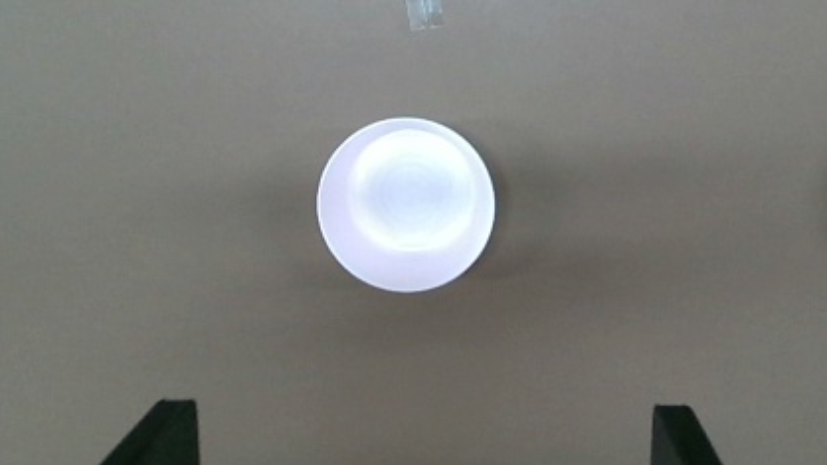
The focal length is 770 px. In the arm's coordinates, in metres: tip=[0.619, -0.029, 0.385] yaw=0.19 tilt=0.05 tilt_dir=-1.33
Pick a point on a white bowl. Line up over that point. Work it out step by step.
White bowl: pixel (406, 204)
Spot straight below the gripper: (460, 145)
Error right in the image: about -0.041 m
Error up in the image: about -0.047 m
Image right, in the arm's axes = (cos(yaw), sin(yaw)) = (cos(0.19), sin(0.19)) = (0.982, 0.189)
Image up, in the arm's axes = (-sin(yaw), cos(yaw)) = (-0.189, 0.982)
Move = error right * image right + error up * image up = -0.041 * (0.982, 0.189) + (-0.047) * (-0.189, 0.982) = (-0.031, -0.054) m
New position = tip + move = (0.619, -0.029) + (-0.031, -0.054) = (0.588, -0.083) m
Distance to move = sqrt((-0.031)^2 + (-0.054)^2) = 0.062 m
Lined up to begin with (within 0.02 m)? 0.062 >= 0.02, so no
